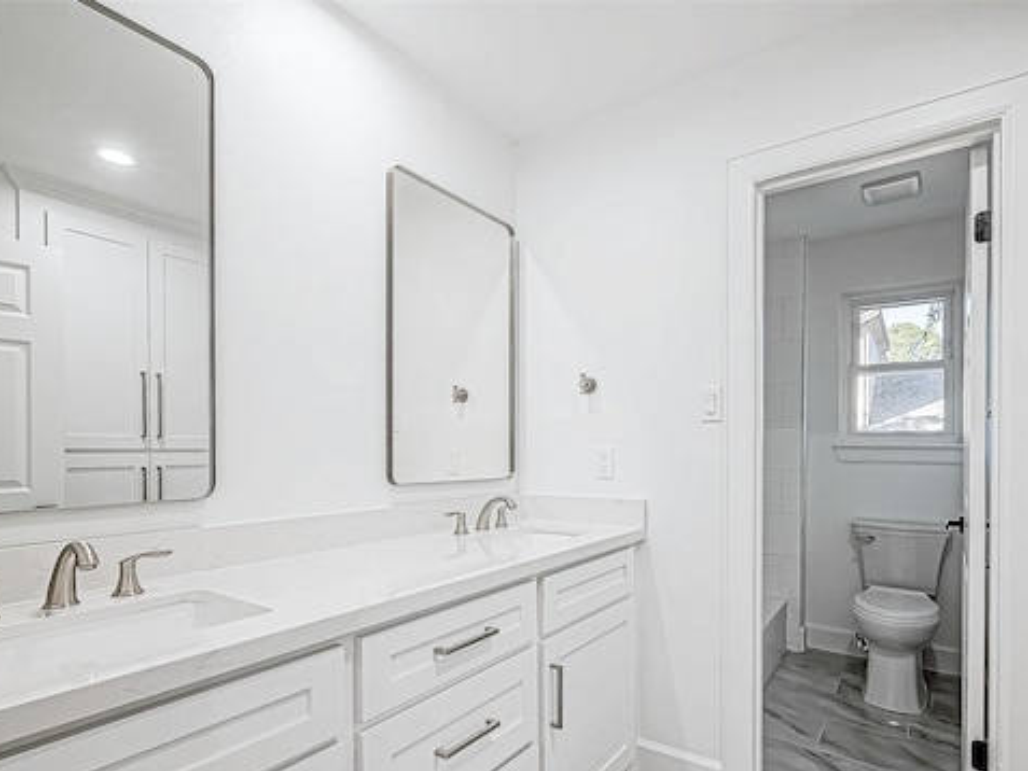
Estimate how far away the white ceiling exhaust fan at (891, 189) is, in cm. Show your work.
Endpoints: (861, 195), (922, 183)
True size ~ 28.2 cm
Size in the image = sqrt((922 - 861)**2 + (195 - 183)**2) = 62 px
Focal length ~ 600 px
Distance from the camera = focal length * true size / size in the image = 600 * 28.2 / 62 = 272.9 cm
